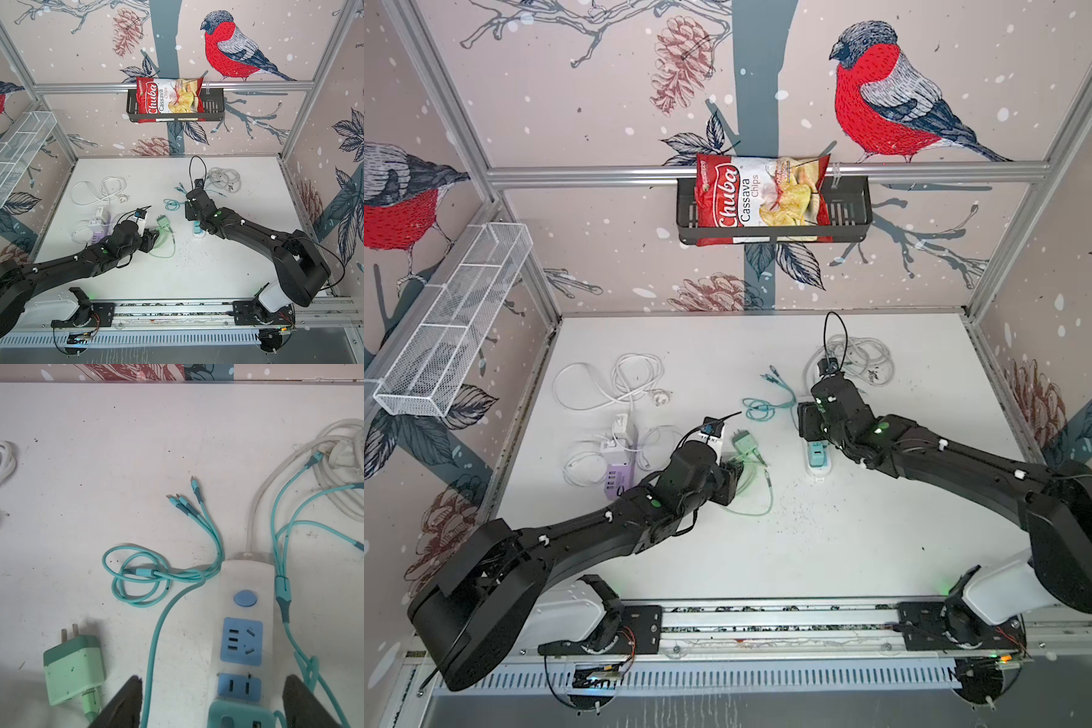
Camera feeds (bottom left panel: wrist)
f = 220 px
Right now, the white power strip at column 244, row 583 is 4.7 inches from the gripper tips.
